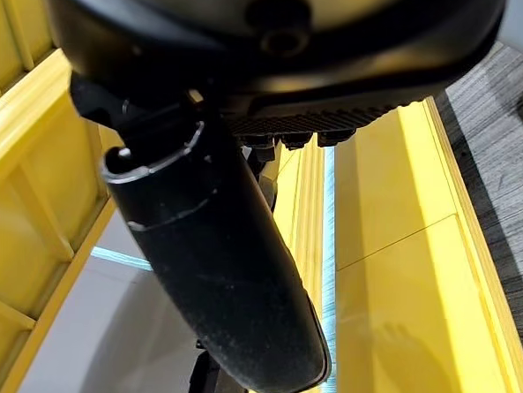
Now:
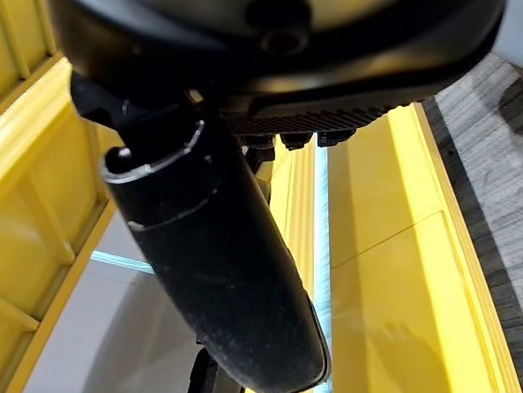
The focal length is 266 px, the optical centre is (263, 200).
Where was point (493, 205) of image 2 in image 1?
[508, 209]
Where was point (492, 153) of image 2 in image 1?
[508, 155]
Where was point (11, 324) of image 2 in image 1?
[5, 323]
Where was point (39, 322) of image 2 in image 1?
[35, 321]
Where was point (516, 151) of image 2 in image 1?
out of view
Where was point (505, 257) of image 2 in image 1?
[520, 263]
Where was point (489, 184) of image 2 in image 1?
[505, 187]
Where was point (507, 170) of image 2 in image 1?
out of view
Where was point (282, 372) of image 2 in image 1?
on the gripper
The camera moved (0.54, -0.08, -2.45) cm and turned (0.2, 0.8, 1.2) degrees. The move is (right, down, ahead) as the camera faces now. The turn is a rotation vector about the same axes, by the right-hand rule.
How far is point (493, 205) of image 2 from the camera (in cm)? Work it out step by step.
In image 1: (508, 209)
Lens distortion: small
Corrected for the turn = (508, 209) rotated by (-0.2, -0.8, -1.2) degrees = (501, 205)
Shift in x = 501 - 493 = 8 px, too small to triangulate
Estimated depth ≈ 75.8 cm
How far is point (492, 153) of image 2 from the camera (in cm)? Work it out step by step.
In image 1: (508, 155)
Lens distortion: small
Corrected for the turn = (508, 155) rotated by (-0.2, -0.8, -1.2) degrees = (500, 152)
Shift in x = 500 - 492 = 8 px, too small to triangulate
Estimated depth ≈ 80.5 cm
